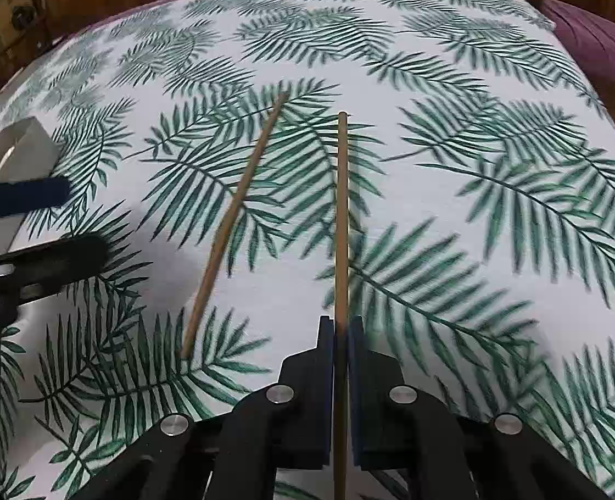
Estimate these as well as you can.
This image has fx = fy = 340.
the spot at (126, 121) z distance from camera (inches) = 11.2
farther one between the spot at (263, 75) and the spot at (584, 6) = spot at (584, 6)
the spot at (288, 409) depth value (inches) = 3.0
depth at the spot at (423, 355) (inches) = 5.5
range to the spot at (293, 209) (inches) = 7.6
the spot at (222, 135) z distance from camera (inches) = 9.5
true distance the spot at (126, 121) to the spot at (584, 6) (inches) = 55.4
distance between the spot at (288, 409) and the spot at (293, 209) (inches) = 5.2
